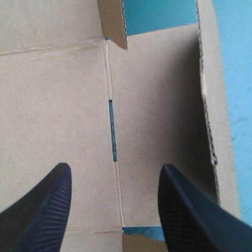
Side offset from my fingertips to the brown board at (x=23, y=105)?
It's 0.093 m left.

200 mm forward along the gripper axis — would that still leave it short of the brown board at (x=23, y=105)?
No

